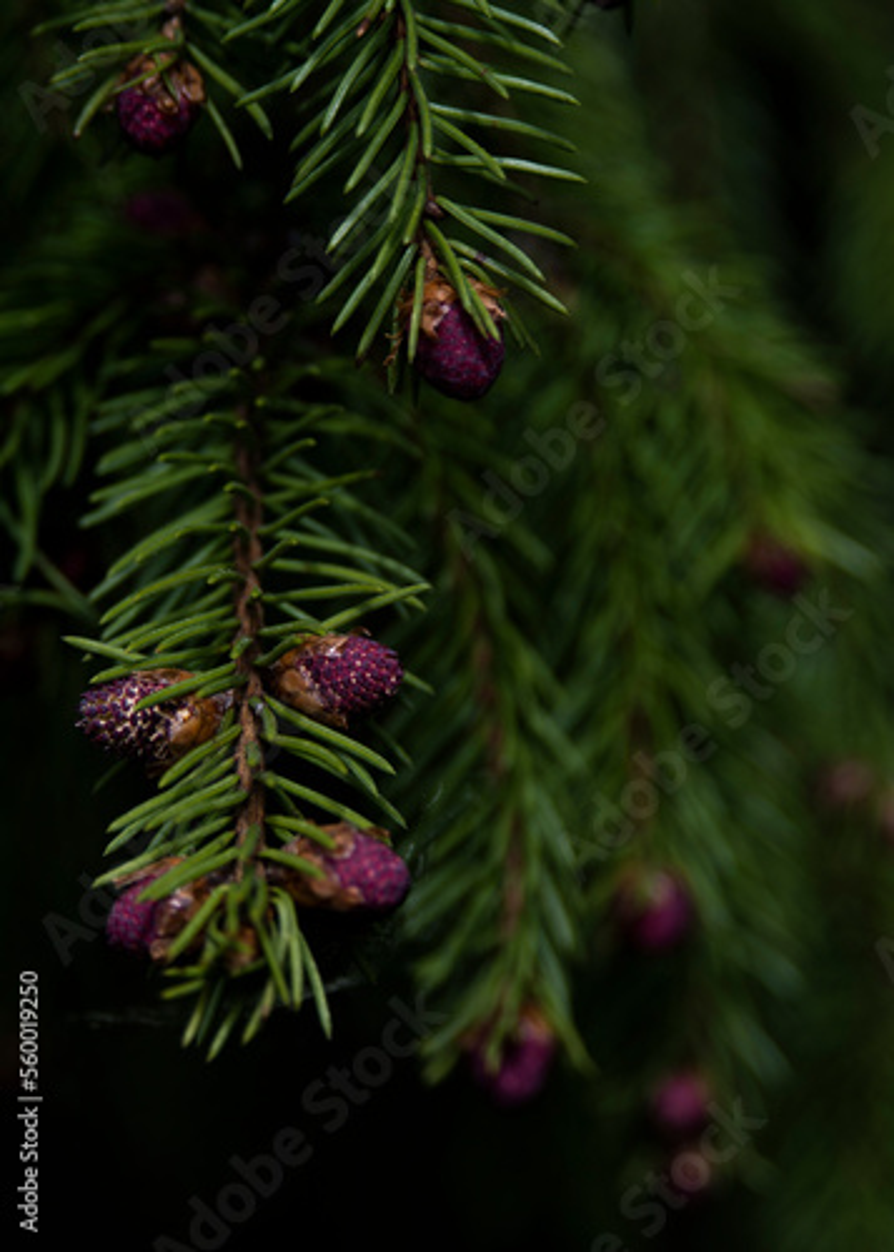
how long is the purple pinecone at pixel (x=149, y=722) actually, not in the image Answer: about 1.9 cm
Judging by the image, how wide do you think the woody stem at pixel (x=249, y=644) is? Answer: about 0.3 cm
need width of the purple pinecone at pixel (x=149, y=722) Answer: about 1.2 cm
